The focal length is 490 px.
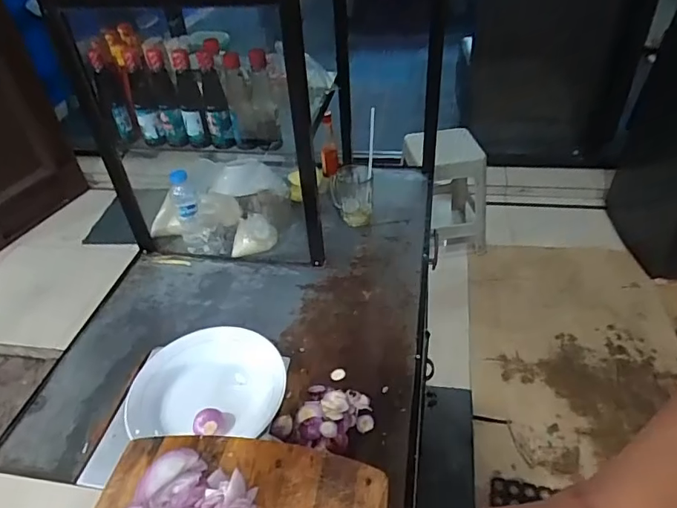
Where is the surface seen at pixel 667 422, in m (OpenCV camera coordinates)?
(0.240, 0.123, 0.359)

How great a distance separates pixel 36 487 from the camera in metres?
0.648

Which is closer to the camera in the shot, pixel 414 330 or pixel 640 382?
pixel 414 330

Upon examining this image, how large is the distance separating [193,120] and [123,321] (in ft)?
1.235

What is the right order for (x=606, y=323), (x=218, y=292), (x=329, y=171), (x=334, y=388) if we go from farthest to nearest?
1. (x=606, y=323)
2. (x=329, y=171)
3. (x=218, y=292)
4. (x=334, y=388)

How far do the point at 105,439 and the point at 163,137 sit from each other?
0.485 m

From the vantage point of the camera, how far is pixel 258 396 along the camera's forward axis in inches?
28.17

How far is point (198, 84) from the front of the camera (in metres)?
0.823

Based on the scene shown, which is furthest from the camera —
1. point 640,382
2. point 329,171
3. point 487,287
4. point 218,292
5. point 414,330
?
point 487,287

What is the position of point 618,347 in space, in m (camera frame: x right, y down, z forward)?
(1.030, 0.345, 1.807)

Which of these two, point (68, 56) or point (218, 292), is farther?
point (218, 292)

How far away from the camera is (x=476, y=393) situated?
1684mm

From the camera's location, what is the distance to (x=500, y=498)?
4.687 ft

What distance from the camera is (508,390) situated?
169.2cm

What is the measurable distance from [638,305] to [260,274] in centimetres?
167.4

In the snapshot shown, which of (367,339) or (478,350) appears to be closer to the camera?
(367,339)

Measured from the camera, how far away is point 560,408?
1618mm

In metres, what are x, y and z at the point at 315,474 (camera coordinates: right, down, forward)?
(-0.023, 0.220, 0.490)

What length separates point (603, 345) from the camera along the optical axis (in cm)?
181.9

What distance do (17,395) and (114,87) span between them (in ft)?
5.260

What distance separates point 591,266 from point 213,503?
2.047 metres

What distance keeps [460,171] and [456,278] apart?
1.494 ft

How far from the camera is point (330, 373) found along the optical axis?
77.4 centimetres
